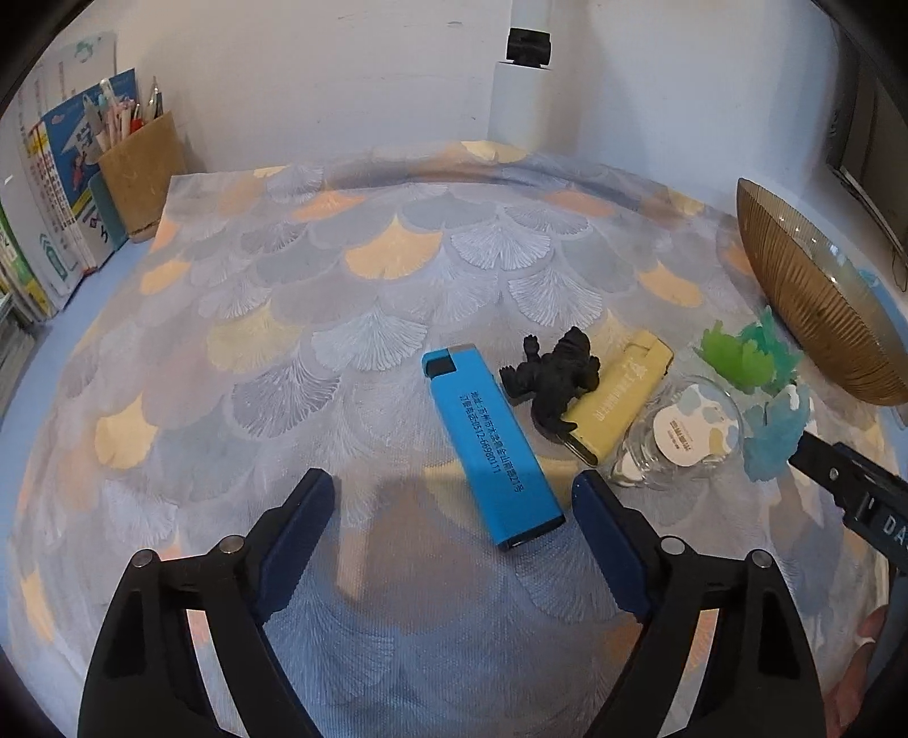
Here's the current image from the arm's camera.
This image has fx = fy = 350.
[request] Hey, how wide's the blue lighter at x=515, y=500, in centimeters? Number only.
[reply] 2.3
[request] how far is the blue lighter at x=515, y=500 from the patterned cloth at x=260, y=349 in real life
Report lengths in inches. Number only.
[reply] 5.3
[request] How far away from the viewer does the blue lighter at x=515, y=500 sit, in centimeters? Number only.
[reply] 10.7
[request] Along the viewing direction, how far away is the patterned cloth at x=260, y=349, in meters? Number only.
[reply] 0.152
